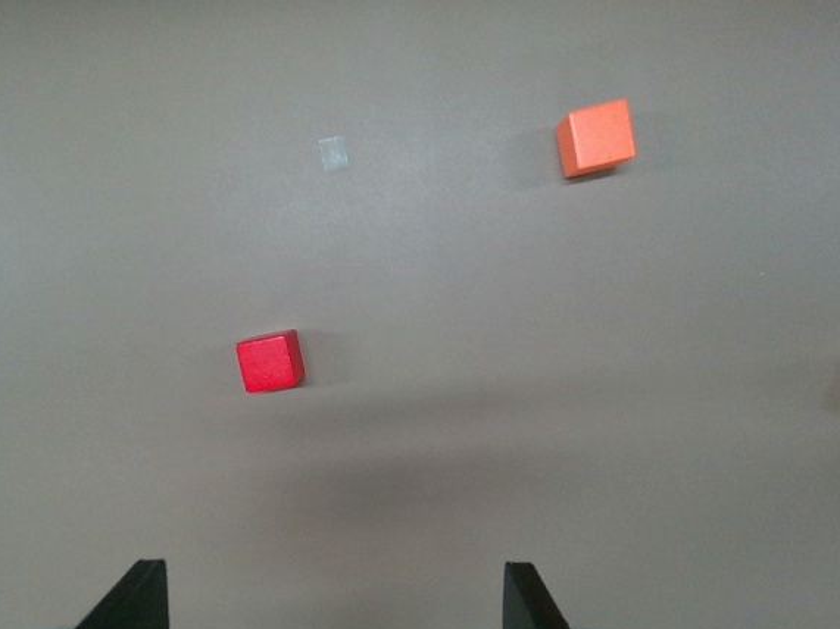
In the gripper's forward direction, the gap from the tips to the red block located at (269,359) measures 37 centimetres.
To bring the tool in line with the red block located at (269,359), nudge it left.
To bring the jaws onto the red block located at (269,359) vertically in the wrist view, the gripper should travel 3 centimetres up.
